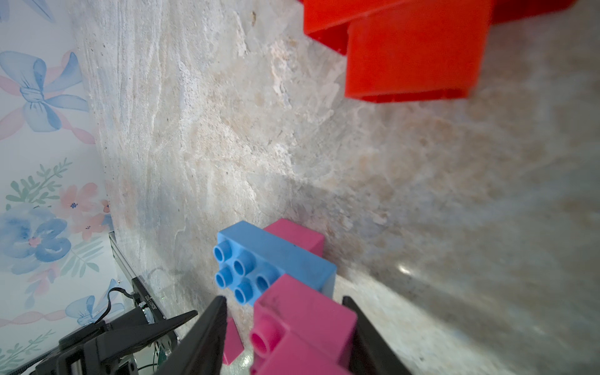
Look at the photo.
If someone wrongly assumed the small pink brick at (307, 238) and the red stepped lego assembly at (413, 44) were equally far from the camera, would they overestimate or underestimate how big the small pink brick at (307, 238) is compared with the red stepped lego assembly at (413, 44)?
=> underestimate
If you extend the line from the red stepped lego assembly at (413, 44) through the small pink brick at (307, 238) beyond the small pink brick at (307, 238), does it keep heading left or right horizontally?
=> left
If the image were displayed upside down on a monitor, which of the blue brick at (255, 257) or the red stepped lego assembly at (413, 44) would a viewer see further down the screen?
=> the red stepped lego assembly
